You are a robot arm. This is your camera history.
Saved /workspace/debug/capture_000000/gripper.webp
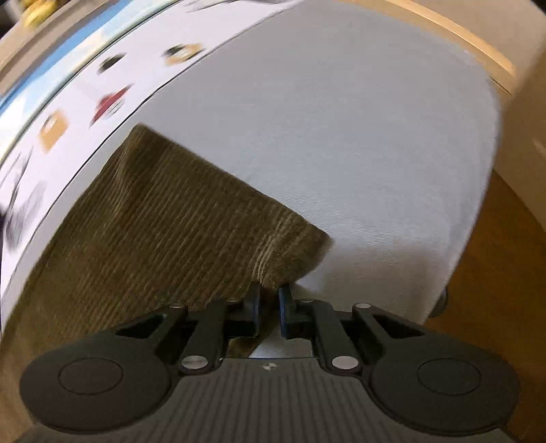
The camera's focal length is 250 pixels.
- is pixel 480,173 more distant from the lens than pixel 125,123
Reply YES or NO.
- NO
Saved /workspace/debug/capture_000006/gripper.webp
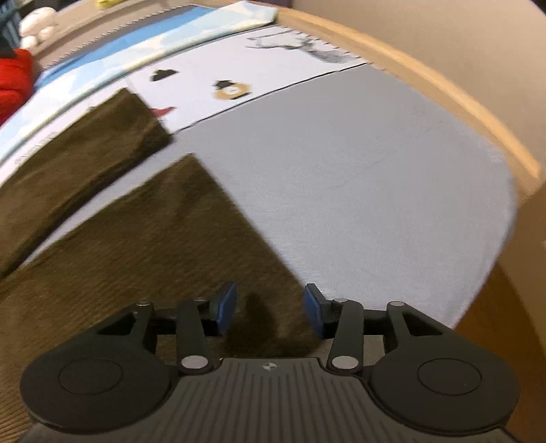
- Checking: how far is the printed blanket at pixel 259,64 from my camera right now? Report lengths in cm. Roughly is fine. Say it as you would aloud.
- forty-one centimetres
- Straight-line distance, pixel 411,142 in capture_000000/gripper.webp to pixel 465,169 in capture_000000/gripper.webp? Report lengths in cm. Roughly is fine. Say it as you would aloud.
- seven centimetres
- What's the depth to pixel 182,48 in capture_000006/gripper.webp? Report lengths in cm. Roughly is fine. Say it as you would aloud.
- forty-nine centimetres
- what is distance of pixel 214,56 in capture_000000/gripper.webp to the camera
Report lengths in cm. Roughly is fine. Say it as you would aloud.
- thirty centimetres
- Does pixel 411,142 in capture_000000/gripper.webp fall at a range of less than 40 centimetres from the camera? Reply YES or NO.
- YES
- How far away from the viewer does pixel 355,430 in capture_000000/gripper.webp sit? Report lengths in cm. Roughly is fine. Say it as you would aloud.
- four centimetres
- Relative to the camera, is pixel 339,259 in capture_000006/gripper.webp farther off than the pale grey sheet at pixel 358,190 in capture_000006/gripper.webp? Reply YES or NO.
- NO
